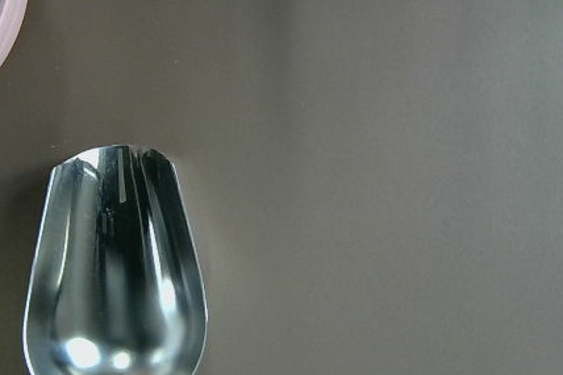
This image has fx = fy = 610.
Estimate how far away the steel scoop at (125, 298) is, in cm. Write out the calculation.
Real span ≈ 9.4 cm
Edges: (28, 298), (204, 298)
Span in the image = 204 − 28 = 176 px
Distance from the camera = focal length × real span ÷ span in the image = 610 × 9.4 ÷ 176 = 32.6 cm
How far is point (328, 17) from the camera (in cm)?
36.2
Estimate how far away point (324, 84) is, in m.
0.361
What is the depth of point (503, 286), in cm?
35.6
